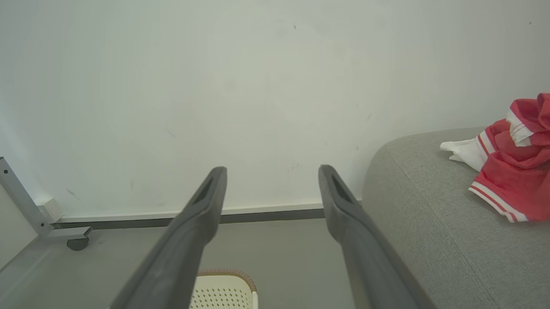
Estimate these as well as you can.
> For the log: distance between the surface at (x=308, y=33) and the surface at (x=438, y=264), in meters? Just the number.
0.512
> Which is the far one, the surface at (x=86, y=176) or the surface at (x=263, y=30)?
surface at (x=86, y=176)
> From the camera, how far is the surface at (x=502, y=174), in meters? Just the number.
0.271
